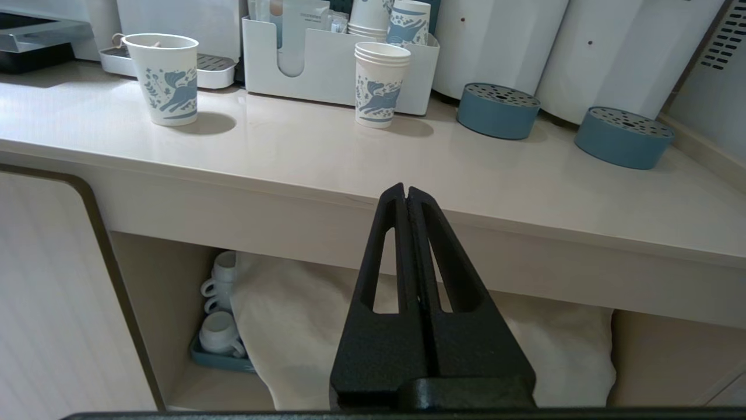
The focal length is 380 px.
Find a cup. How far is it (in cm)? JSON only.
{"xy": [161, 53], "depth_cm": 39.6}
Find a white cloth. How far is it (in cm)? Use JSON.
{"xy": [291, 296], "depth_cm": 67.3}
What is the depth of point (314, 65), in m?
0.55
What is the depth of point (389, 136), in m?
0.51
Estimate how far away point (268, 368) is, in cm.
65.8
